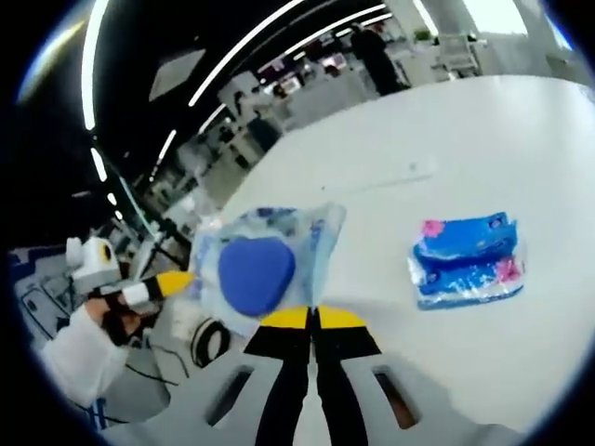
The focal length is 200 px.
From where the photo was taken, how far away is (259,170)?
2.722 ft

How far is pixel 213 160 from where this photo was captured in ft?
14.548

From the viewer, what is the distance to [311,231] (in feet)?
0.471

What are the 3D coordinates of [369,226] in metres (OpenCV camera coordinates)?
(0.093, 0.012, 0.287)

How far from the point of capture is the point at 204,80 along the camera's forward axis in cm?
312.3

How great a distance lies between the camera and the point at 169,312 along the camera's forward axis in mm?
448

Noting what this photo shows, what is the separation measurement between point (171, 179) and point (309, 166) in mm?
5226

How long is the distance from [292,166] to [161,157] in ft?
16.732

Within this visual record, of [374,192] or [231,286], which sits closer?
[231,286]

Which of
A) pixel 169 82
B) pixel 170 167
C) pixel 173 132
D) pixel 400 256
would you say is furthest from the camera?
pixel 170 167

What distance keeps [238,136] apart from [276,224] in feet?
14.053

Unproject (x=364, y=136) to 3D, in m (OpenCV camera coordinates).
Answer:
(0.161, -0.231, 0.507)

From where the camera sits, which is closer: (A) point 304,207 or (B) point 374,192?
(B) point 374,192

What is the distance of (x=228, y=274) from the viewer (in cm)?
18.8

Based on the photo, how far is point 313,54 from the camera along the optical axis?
2331 millimetres

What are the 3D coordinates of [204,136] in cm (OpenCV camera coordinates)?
(-251.0, -200.3, 405.1)

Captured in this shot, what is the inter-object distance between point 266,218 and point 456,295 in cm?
21.3

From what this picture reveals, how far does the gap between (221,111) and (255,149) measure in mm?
1302

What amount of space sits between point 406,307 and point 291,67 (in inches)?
147.24

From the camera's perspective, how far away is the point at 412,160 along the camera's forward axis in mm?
329

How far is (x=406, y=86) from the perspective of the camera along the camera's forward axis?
2.024 meters

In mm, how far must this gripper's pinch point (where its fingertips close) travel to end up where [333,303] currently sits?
120

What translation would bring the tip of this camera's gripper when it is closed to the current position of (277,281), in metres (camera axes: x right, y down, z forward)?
(-0.035, -0.006, 0.021)

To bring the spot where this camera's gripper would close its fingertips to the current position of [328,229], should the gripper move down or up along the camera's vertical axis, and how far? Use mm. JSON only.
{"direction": "up", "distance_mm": 47}

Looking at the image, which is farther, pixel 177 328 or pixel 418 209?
pixel 177 328

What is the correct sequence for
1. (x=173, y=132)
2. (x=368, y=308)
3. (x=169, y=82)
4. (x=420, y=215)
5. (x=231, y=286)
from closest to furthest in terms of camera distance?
1. (x=231, y=286)
2. (x=368, y=308)
3. (x=420, y=215)
4. (x=169, y=82)
5. (x=173, y=132)

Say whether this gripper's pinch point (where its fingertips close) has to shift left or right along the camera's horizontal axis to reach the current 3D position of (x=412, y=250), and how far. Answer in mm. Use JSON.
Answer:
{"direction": "right", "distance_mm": 99}
